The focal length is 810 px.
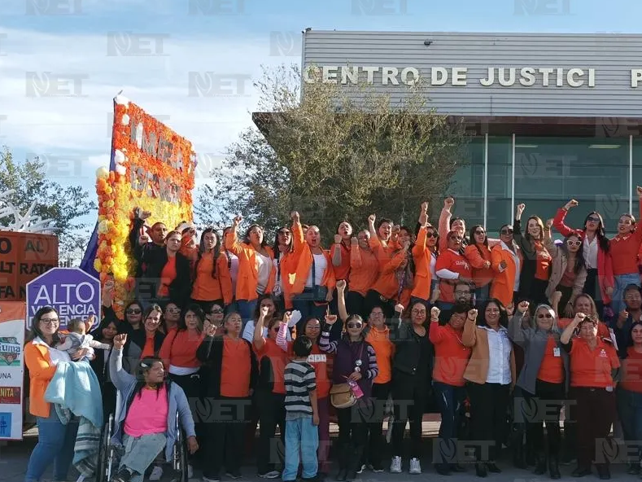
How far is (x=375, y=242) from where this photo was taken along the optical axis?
9.09 m

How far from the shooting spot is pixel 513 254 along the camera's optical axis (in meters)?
9.05

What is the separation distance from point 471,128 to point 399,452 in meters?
12.9

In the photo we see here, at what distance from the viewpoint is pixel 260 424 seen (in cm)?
815

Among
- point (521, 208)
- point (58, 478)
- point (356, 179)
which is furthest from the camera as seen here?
point (356, 179)

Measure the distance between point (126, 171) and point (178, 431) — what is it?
3.45 metres

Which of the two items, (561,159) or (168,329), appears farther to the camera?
(561,159)

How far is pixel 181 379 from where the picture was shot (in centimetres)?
831

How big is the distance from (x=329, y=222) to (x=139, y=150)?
6.54 meters

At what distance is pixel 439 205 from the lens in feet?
57.6

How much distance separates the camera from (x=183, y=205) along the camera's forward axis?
38.1 ft

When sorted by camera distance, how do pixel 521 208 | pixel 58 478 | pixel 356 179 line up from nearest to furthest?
pixel 58 478 < pixel 521 208 < pixel 356 179

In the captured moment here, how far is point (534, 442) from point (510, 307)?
1469 mm

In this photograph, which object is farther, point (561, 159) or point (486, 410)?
point (561, 159)

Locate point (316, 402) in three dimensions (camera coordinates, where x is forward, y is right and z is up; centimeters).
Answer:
(784, -3, -154)

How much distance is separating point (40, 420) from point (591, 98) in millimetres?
16284

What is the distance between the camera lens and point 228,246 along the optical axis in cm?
940

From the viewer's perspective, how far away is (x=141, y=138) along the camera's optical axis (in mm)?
10148

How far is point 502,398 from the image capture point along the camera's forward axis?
816cm

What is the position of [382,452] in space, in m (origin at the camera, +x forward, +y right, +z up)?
(8.23, 0.62, -2.13)

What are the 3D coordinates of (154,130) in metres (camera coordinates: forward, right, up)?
(10.53, -2.10, 1.40)

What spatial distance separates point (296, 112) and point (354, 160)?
5.17 ft

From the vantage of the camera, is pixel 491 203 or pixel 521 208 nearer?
pixel 521 208
